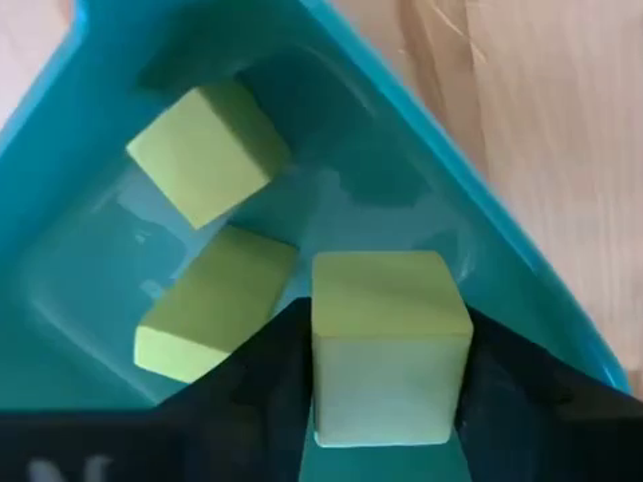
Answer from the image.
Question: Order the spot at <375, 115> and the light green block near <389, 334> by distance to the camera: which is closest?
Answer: The light green block near <389, 334>.

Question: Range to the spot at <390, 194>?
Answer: 137 millimetres.

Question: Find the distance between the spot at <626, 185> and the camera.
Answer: 120 millimetres.

